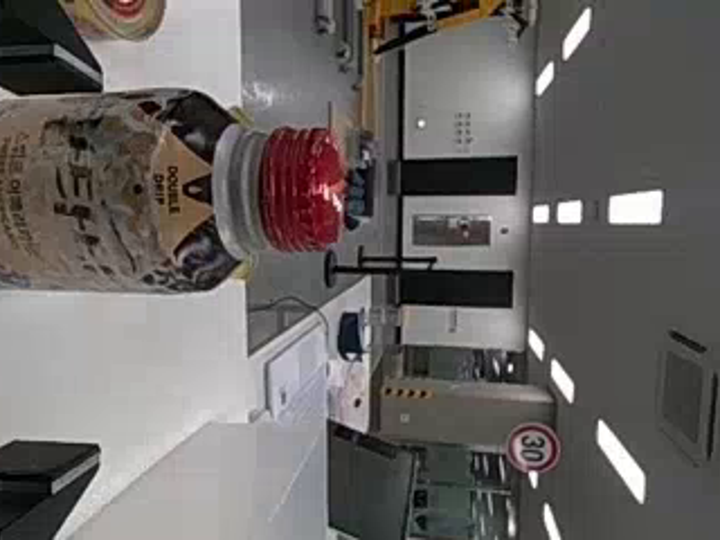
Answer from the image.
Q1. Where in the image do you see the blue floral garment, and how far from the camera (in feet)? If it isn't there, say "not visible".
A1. not visible

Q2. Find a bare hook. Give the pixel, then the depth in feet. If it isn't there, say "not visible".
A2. not visible

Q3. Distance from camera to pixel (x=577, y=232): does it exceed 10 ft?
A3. yes

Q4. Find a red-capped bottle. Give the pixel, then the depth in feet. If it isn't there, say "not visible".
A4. (x=88, y=190), 0.5 ft

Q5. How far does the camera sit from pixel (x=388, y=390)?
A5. 26.2 ft

